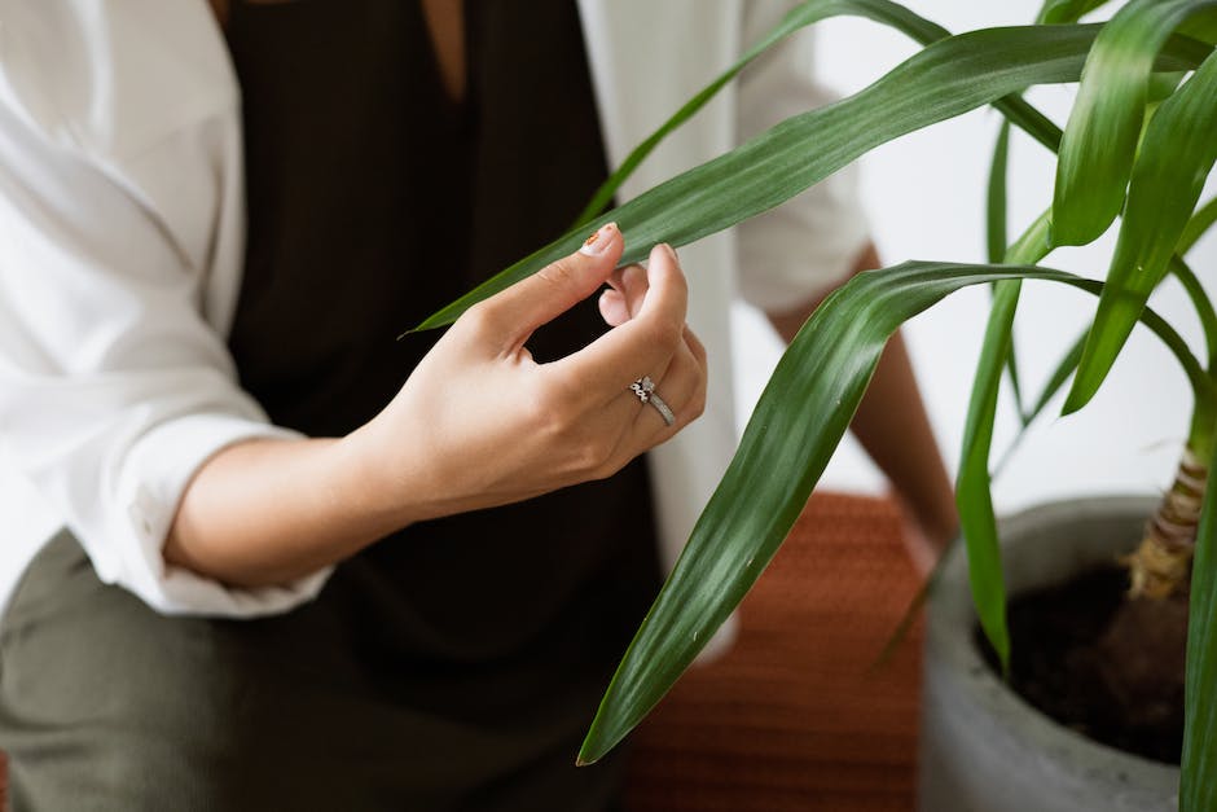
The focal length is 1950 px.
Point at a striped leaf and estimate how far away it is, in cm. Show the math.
Pixel: (830, 141)
Edges: (422, 323), (1193, 44)
Span in pixels = √((1193 − 422)² + (323 − 44)²) = 820 px
True span ≈ 46.0 cm
Distance from the camera = focal length × true span / span in pixels = 1950 × 46.0 / 820 = 109.4 cm
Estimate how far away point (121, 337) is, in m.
1.521
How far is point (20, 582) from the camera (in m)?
1.637
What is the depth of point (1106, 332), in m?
1.069
